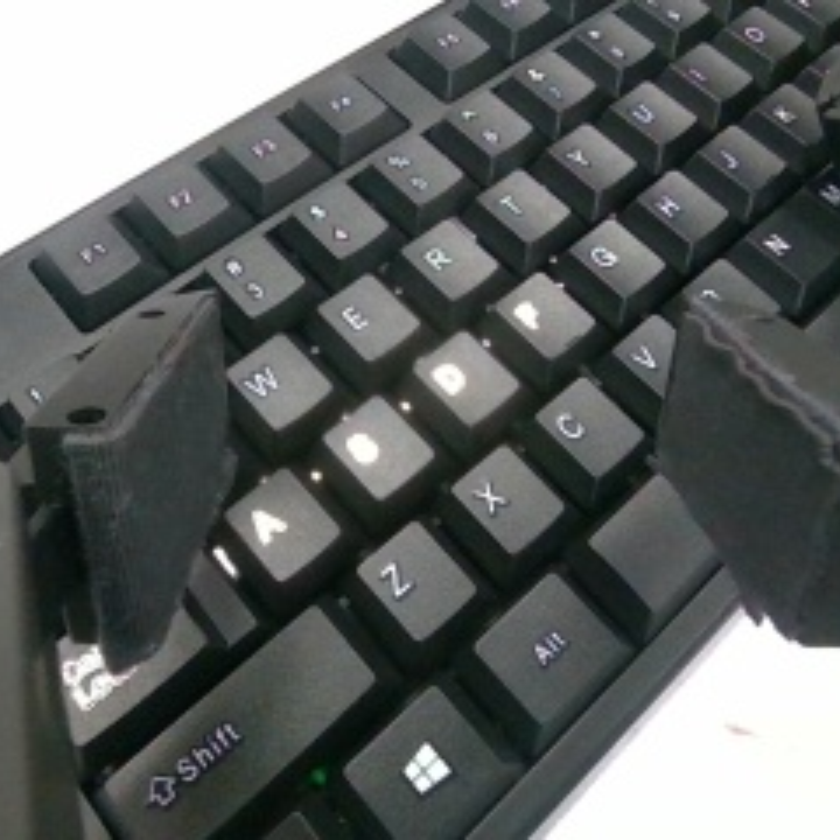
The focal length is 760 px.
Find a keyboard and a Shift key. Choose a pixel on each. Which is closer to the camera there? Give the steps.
Keyboard: at (439, 236), depth ~ 13.6 cm
Shift key: at (243, 743), depth ~ 10.0 cm
Compare the depths: 10.0 < 13.6
Answer: Shift key
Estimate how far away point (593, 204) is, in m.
0.14
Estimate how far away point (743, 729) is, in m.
0.12
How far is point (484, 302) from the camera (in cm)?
13.5
